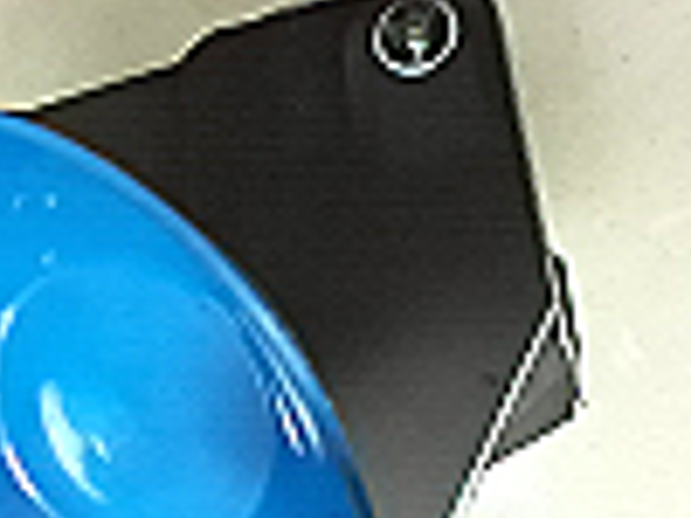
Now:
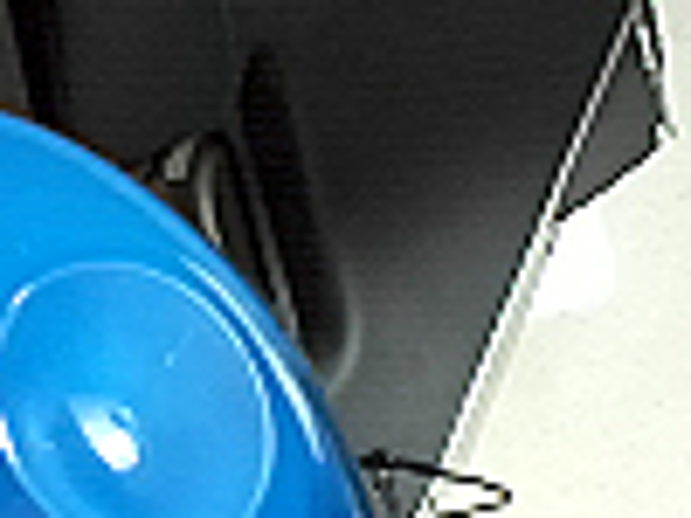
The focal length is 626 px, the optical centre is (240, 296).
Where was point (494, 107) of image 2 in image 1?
[430, 365]
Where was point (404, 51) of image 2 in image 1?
[353, 298]
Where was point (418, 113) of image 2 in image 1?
[360, 358]
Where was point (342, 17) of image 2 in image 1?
[300, 256]
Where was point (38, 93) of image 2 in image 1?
out of view
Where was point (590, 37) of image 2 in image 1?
[519, 322]
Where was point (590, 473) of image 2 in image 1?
out of view
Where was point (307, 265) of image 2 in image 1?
hidden
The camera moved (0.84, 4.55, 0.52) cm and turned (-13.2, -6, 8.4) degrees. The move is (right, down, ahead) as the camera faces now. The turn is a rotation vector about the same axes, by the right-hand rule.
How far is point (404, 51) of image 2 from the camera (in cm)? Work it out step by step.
In image 1: (353, 298)
Lens distortion: small
Corrected for the turn = (353, 298) rotated by (13.2, 6, -8.4) degrees = (415, 127)
Shift in y = 127 − 51 = 76 px
Pixels from centre = 127 − 296 = -169 px
Depth = (focal length × move down − pixels from centre × move ahead) / shift = (626 × 4.55 − (-169) × 0.52) / 76 = (2848.3 − (-87.88)) / 76 = 2936.18 / 76 = 38.6 cm
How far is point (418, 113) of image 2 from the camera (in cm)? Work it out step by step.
In image 1: (360, 358)
Lens distortion: small
Corrected for the turn = (360, 358) rotated by (13.2, 6, -8.4) degrees = (428, 189)
Shift in y = 189 − 113 = 76 px
Pixels from centre = 189 − 296 = -107 px
Depth = (focal length × move down − pixels from centre × move ahead) / shift = (626 × 4.55 − (-107) × 0.52) / 76 = (2848.3 − (-55.64)) / 76 = 2903.94 / 76 = 38.2 cm
